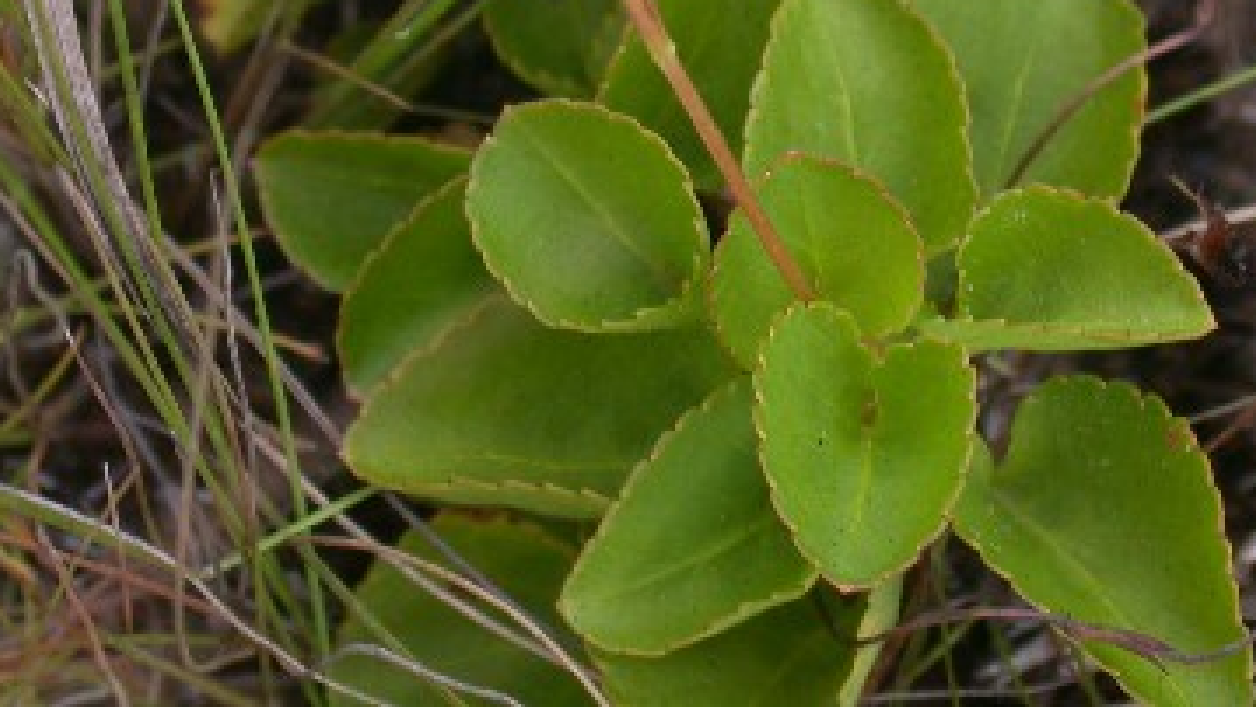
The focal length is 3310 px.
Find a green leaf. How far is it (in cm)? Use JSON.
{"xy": [530, 411], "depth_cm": 24.9}
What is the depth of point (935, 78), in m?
0.25
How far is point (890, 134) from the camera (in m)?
0.25
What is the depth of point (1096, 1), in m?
0.26
